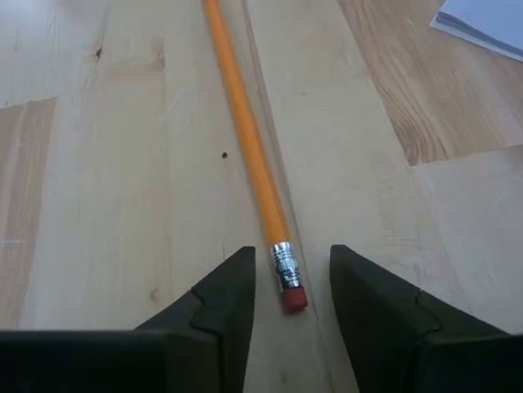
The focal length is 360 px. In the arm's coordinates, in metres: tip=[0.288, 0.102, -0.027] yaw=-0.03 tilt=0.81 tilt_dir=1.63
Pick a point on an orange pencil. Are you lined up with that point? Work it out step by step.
Orange pencil: at (294, 300)
Spot straight below the gripper: (294, 257)
Error right in the image ~ -0.001 m
Error up in the image ~ -0.013 m
Image right, in the arm's axes = (cos(yaw), sin(yaw)) = (cos(-0.03), sin(-0.03)) = (1.000, -0.030)
Image up, in the arm's axes = (-sin(yaw), cos(yaw)) = (0.030, 1.000)
Move = error right * image right + error up * image up = -0.001 * (1.000, -0.030) + (-0.013) * (0.030, 1.000) = (-0.001, -0.013) m
Target = tip + move = (0.288, 0.102) + (-0.001, -0.013) = (0.287, 0.089) m
Length of the move = sqrt((-0.001)**2 + (-0.013)**2) = 0.013 m
Lined up (within 0.02 m)? 0.013 < 0.02, so yes
